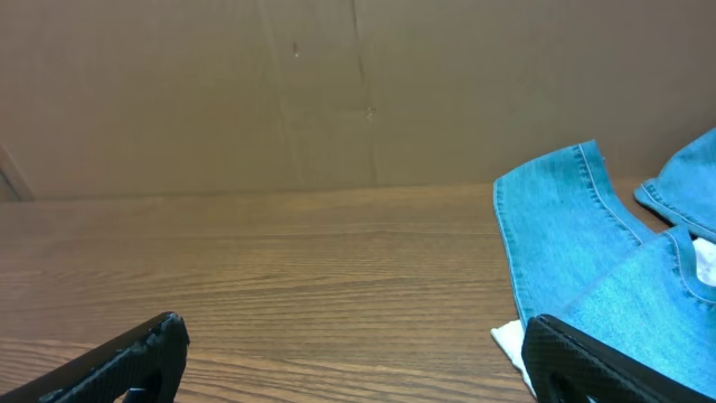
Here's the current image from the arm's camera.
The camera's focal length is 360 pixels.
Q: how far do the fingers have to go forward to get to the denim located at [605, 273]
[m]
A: 0.21 m
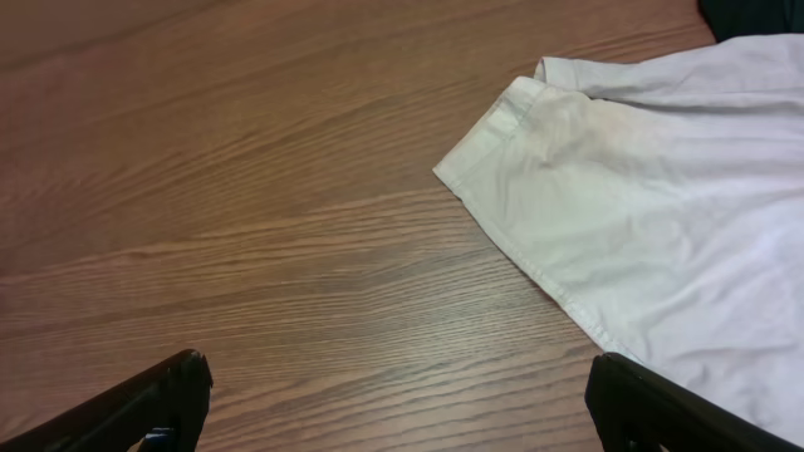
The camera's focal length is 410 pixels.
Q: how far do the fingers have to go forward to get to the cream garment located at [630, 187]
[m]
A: 0.25 m
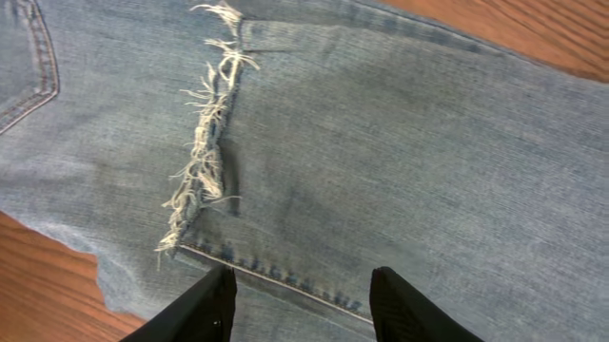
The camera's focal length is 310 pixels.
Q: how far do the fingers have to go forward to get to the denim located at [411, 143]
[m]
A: 0.11 m
